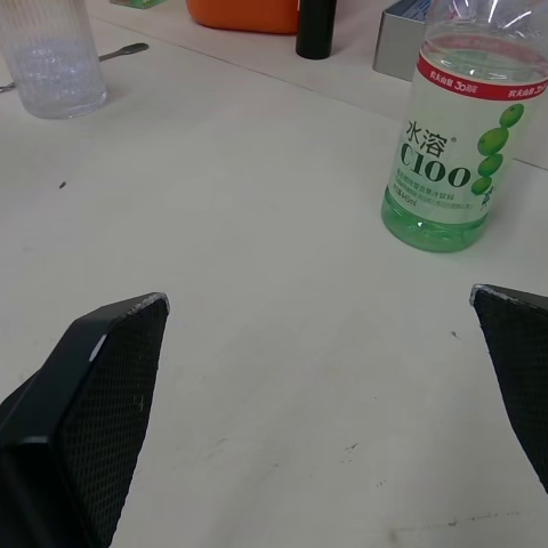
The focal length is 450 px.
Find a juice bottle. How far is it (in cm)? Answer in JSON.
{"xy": [473, 136], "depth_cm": 21.6}
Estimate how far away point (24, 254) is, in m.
0.25
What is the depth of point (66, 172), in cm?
30.9
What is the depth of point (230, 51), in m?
0.47
